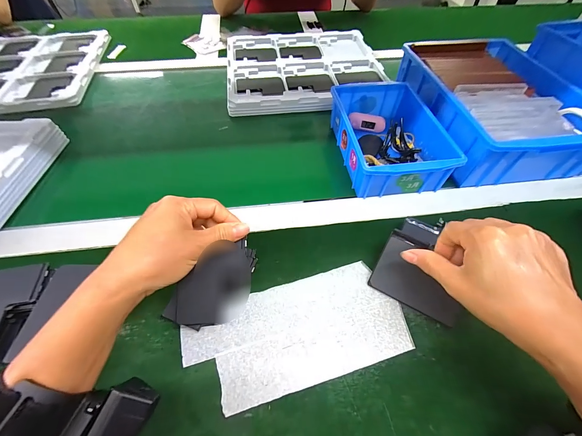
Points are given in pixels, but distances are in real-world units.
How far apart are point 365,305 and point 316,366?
3.15 inches

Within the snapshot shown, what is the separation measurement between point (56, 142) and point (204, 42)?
1.347 ft

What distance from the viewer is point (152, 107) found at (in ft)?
1.61

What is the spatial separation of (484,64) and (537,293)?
0.44 metres

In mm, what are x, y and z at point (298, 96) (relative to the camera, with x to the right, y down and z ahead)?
(14, -218, 476)

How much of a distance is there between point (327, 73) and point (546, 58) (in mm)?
352

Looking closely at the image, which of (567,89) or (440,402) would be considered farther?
(567,89)

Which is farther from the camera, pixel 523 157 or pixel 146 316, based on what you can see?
pixel 523 157

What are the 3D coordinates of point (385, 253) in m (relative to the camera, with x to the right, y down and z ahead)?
(0.104, 0.040, 0.292)

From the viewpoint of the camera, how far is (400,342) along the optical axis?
0.26 meters

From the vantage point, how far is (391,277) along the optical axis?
287 millimetres

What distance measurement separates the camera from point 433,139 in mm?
376

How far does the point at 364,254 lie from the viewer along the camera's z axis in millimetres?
313

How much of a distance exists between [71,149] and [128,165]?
0.09m

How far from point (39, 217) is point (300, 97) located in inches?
17.08

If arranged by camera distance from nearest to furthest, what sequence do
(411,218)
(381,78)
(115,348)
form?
(115,348) < (411,218) < (381,78)

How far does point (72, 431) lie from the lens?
0.17 m

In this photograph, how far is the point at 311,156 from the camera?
50.3 cm

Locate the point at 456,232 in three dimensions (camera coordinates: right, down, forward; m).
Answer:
(0.142, 0.013, 0.227)

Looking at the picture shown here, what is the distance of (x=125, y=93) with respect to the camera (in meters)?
0.51

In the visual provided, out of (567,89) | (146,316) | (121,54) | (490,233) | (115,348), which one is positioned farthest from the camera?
(121,54)

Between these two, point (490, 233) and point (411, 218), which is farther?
point (411, 218)

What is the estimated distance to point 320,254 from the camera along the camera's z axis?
315 millimetres
